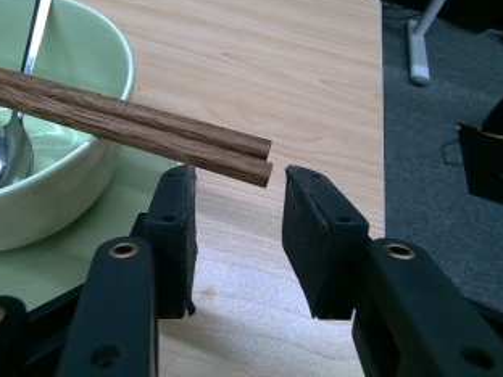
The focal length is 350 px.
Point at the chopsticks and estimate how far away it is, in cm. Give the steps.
Pixel: (79, 107)
Edges: (64, 125), (76, 88)
Apparent size = sqrt((76 - 64)^2 + (125 - 88)^2) = 39 px
True size: about 1.3 cm
Distance = focal length * true size / apparent size = 350 * 1.3 / 39 = 11.7 cm
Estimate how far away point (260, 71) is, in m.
0.256
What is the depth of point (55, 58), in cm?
17.4
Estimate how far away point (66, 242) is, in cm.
15.7
